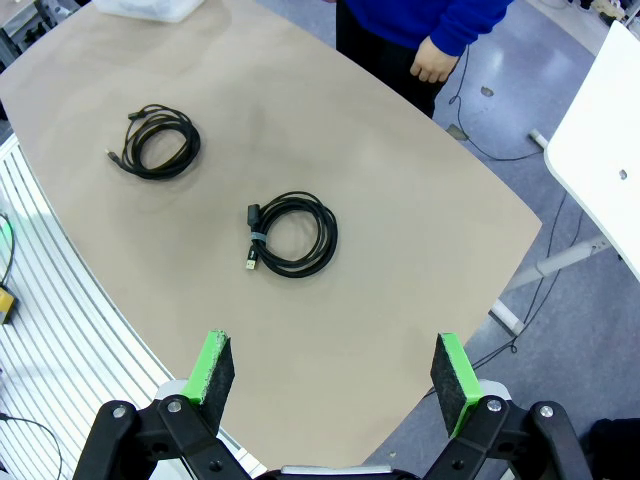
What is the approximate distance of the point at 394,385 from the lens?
1.572 feet

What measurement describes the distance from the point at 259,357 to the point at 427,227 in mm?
320

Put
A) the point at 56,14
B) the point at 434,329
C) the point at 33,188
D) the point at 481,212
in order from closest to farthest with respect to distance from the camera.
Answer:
1. the point at 434,329
2. the point at 481,212
3. the point at 33,188
4. the point at 56,14

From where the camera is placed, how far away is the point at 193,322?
48.3 cm

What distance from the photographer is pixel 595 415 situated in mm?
1318

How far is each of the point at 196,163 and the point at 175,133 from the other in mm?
78

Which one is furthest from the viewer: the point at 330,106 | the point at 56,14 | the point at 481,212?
the point at 56,14

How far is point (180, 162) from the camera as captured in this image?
0.53 meters

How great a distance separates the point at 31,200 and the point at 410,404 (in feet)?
2.95

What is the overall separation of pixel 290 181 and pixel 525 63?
230.9cm

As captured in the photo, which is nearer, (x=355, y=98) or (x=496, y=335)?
(x=355, y=98)

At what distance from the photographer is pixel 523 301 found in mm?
1473

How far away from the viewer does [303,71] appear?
62.8 cm

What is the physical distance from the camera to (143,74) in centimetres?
60.7

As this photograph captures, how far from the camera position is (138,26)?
0.65m

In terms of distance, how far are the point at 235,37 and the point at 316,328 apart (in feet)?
1.95

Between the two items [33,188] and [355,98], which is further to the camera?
[33,188]

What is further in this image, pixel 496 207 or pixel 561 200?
pixel 561 200

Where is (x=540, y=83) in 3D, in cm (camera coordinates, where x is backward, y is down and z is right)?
(-190.7, -108.6, 144.9)

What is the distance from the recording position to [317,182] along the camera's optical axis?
560 mm

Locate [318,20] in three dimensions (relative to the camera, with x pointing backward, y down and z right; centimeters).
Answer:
(-190.5, -138.5, -1.5)

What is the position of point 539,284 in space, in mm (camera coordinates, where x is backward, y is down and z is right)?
(-1502, 173, 1039)

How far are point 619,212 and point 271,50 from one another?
2.743 ft
